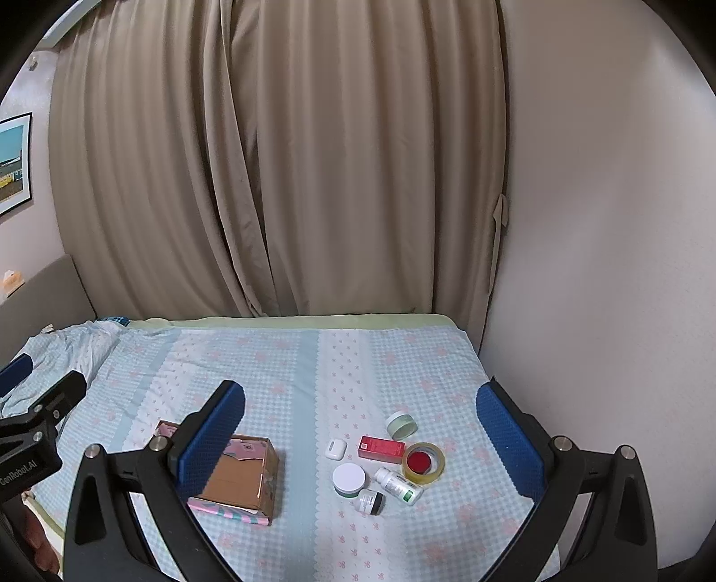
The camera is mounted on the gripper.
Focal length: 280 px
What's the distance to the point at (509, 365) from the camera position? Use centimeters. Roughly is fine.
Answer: 91
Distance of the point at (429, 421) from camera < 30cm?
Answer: no
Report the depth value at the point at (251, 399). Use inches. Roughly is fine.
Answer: 28
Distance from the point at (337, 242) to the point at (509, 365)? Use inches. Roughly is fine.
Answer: 31
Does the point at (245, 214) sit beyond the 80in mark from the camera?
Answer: no
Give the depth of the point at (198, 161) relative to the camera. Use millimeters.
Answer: 729
